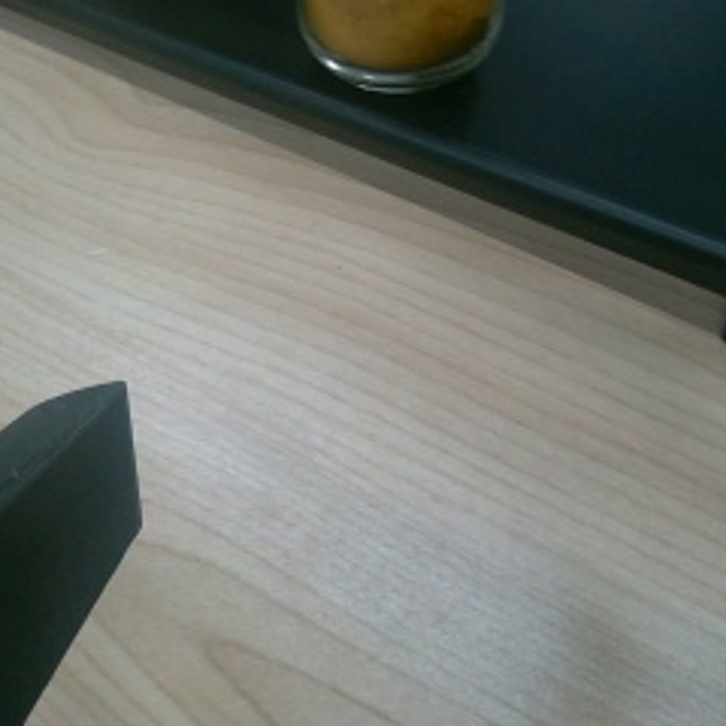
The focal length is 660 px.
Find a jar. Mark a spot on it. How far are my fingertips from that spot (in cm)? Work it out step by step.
Where the fingertips would meet: pixel (429, 401), depth: about 11.2 cm
Jar: pixel (400, 34), depth: about 16.6 cm
Forward = object depth - fingertip depth = 16.6 - 11.2 = 5.4 cm
Right of the fingertips: about -0.3 cm
Down from the fingertips: about -9.0 cm
Total distance = sqrt(forward^2 + right^2 + down^2) = sqrt(5.4^2 + (-0.3)^2 + (-9.0)^2) = 10.5 cm
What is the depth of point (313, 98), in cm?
17.4
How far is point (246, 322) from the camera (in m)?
0.15
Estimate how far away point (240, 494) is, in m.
0.13
